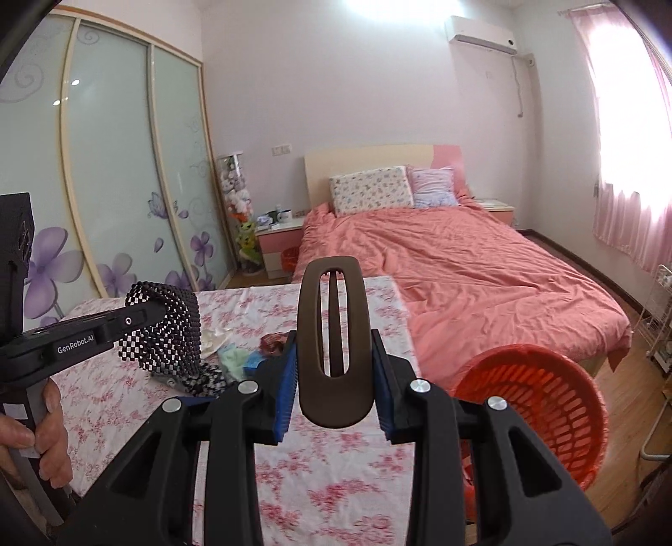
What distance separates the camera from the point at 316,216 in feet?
6.545

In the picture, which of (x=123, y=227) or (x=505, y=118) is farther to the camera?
(x=505, y=118)

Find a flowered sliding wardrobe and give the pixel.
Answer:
(105, 189)

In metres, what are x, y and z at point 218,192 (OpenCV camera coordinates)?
(-1.135, -0.795, 2.264)

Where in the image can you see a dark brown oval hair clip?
[334,336]

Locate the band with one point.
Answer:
(168, 332)

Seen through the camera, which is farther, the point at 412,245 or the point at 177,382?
the point at 412,245

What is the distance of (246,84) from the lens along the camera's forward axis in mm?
1844

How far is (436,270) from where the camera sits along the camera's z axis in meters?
1.129

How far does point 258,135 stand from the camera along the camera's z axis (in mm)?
2078

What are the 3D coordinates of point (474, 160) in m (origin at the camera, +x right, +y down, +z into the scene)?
(1.426, -1.162, 2.188)

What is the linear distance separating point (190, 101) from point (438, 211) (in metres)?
2.363

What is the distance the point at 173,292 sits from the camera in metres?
0.176

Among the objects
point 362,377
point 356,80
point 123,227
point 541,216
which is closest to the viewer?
point 362,377

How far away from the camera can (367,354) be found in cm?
10.4

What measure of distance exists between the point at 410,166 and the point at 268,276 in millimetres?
1629

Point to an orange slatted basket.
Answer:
(546, 399)

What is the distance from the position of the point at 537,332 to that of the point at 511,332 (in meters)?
0.101

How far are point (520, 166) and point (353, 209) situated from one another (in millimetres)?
2066

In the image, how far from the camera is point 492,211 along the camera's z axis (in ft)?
6.650

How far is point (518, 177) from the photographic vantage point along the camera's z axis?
88.28 inches
